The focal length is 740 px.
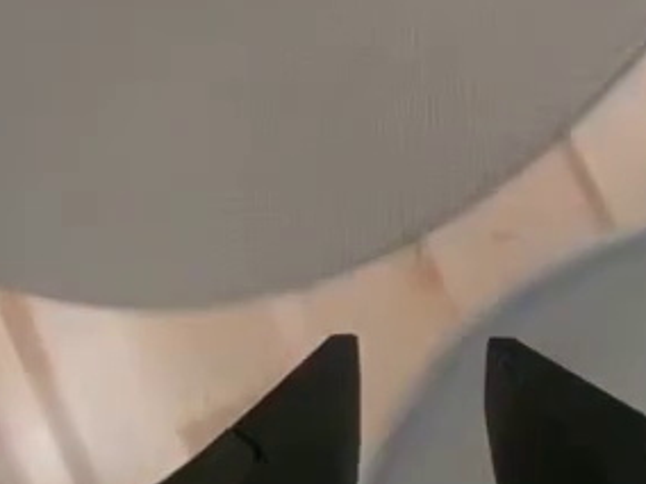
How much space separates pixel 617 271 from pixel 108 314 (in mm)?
157

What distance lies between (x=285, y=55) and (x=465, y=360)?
0.10 m

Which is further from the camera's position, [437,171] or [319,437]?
[437,171]

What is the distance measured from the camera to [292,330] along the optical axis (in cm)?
21.6

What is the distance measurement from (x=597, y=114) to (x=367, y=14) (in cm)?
6.8

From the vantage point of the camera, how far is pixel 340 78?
0.21 m

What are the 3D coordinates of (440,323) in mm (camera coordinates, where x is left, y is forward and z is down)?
(-32, 199, 22)

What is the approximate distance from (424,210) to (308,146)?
0.127 ft

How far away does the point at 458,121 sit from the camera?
0.20m

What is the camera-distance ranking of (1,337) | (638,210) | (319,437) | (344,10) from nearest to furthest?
(319,437)
(638,210)
(344,10)
(1,337)

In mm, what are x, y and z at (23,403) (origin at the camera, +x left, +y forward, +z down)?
(102, 256, 55)

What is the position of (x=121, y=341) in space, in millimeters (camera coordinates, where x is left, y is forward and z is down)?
(65, 241, 32)

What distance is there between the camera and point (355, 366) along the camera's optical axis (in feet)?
0.31

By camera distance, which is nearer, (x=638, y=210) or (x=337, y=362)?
(x=337, y=362)

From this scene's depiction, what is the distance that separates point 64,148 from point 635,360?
0.18 m

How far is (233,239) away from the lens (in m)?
0.22

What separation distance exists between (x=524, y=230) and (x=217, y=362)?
0.10 m

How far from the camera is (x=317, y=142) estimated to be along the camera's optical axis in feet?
0.69

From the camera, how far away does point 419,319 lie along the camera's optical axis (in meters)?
0.20

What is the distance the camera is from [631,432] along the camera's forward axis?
7.3 centimetres

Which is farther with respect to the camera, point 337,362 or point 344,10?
point 344,10

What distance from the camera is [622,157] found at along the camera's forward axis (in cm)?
18.0

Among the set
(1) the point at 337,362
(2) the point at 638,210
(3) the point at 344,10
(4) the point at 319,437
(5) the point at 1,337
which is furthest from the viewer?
(5) the point at 1,337
